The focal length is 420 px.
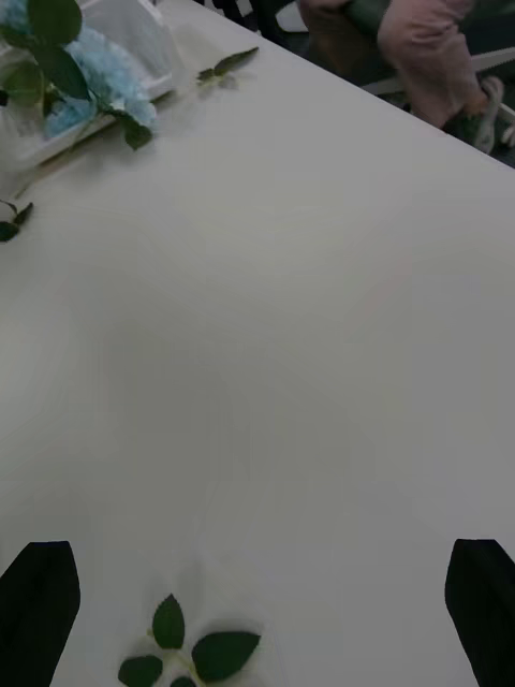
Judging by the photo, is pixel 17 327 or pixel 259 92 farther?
pixel 259 92

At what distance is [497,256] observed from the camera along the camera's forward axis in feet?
1.471

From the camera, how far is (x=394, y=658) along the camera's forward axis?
30.9cm

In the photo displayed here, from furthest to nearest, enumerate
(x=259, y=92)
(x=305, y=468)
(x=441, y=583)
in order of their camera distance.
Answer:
(x=259, y=92), (x=305, y=468), (x=441, y=583)

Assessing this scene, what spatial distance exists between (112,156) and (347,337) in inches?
22.45

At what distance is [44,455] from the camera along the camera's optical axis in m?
0.479

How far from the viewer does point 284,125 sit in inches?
25.94

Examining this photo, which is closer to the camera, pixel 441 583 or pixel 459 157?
pixel 441 583

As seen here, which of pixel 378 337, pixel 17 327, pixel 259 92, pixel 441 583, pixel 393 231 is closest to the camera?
pixel 441 583

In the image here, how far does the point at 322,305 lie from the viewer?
47.7 centimetres

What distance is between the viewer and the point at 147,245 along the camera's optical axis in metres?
0.607

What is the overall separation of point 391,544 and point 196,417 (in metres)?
0.221

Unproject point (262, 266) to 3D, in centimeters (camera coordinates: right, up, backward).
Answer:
(1.3, 9.8, -52.8)

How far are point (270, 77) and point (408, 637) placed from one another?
0.815 metres

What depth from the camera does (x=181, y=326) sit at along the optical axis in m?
0.516

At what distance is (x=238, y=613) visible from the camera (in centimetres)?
35.0

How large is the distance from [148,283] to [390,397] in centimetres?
34.3

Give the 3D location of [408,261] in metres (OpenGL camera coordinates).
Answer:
(0.176, 0.095, -0.475)

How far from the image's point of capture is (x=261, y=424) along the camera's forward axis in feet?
1.402

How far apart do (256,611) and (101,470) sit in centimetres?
21.3

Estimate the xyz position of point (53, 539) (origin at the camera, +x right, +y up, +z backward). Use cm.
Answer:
(-20.3, -19.9, -42.7)

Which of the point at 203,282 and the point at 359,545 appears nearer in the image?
the point at 359,545

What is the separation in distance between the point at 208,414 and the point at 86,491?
0.498 feet
